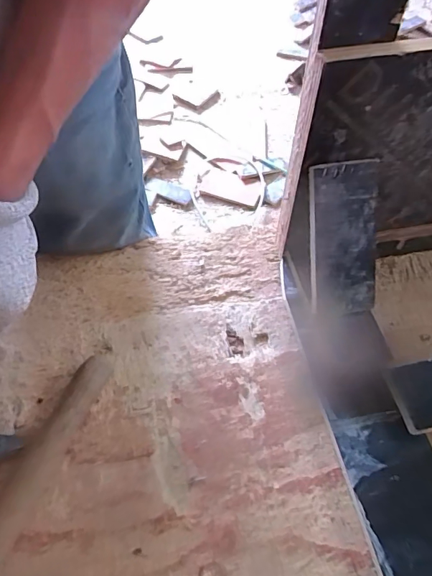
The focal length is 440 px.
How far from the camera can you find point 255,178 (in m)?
1.57

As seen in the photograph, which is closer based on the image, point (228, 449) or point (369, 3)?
point (369, 3)

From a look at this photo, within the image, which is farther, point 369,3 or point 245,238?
point 245,238

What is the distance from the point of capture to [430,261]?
1.745 ft

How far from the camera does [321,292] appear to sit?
43.2cm

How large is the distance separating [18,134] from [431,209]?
42.9 cm

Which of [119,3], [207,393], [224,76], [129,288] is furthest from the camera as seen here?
[224,76]

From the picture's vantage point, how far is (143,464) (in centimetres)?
38.8

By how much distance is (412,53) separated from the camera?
33.0 centimetres

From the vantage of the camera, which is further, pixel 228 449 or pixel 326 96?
pixel 228 449

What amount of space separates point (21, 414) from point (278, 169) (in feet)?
4.45

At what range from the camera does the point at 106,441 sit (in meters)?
0.40

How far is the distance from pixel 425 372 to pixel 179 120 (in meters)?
1.66

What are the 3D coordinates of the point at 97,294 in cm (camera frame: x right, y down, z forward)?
(-13.6, 0.8, 50.4)

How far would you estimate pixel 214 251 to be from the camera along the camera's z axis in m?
0.54

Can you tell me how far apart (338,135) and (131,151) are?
0.20 m

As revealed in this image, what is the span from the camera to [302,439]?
1.314ft

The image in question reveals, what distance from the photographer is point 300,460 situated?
0.39 m

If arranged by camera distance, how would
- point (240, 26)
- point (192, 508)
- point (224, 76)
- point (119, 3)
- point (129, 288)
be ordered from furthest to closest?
point (240, 26), point (224, 76), point (129, 288), point (192, 508), point (119, 3)

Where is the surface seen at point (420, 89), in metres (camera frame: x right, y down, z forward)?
(0.168, -0.163, 0.358)

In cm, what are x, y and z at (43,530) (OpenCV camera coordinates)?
(-14.1, 19.8, 35.8)

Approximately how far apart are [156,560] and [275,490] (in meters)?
0.11

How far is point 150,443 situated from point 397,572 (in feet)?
0.73
